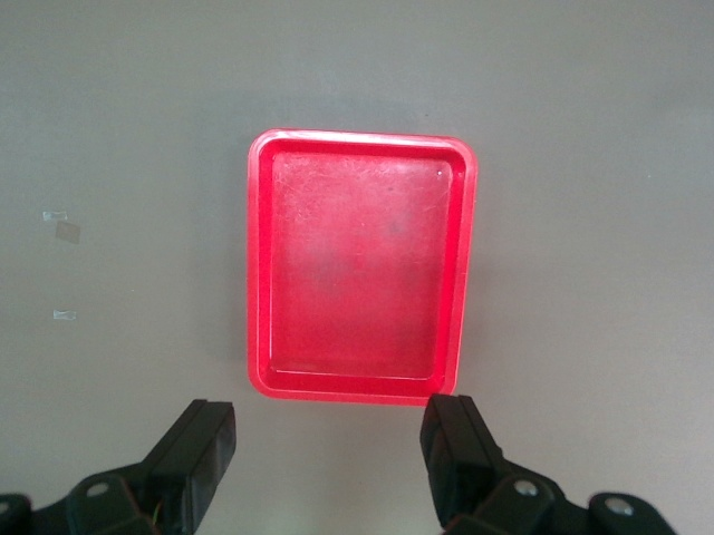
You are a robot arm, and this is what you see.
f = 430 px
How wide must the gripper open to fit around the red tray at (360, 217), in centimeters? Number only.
26.4

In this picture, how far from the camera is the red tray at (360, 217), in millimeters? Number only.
535

